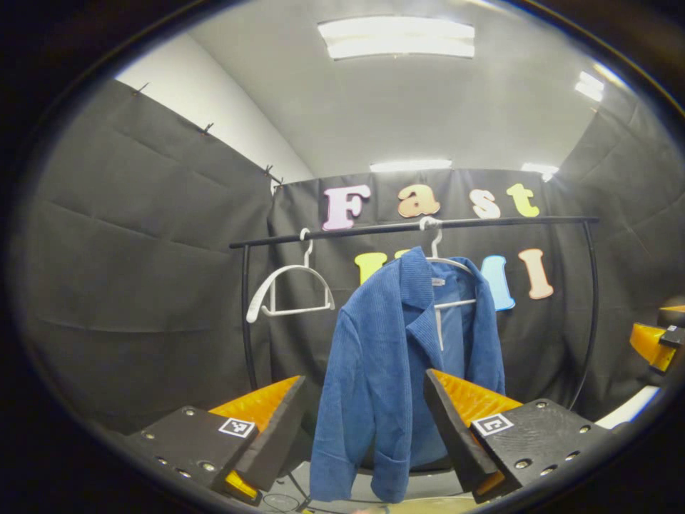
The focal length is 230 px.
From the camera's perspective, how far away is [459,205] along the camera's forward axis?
121.1 cm

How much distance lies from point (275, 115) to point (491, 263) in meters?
2.834

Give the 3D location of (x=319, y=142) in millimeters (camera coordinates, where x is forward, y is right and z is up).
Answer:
(2716, -336, 1748)

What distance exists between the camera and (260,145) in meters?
2.059

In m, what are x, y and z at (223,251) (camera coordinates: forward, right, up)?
(1.043, -0.600, 0.032)

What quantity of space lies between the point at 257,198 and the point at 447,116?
2196 mm

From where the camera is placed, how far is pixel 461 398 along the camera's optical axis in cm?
9.3

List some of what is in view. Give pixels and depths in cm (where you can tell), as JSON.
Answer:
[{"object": "empty white hanger", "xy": [287, 289]}, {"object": "black rail", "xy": [415, 227], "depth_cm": 46.7}, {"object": "blue corduroy jacket", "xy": [394, 357], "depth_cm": 31.7}]

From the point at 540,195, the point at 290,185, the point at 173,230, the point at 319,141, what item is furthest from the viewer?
the point at 319,141

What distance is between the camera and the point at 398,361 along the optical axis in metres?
0.313

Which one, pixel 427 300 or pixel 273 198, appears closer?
pixel 427 300

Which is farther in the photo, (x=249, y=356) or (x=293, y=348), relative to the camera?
(x=293, y=348)

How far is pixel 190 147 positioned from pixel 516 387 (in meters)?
2.171

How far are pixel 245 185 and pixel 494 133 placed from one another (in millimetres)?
2670

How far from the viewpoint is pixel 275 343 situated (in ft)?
3.600

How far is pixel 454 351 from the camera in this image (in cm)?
41.7

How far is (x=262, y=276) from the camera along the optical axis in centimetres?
122.8

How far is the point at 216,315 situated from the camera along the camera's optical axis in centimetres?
90.1
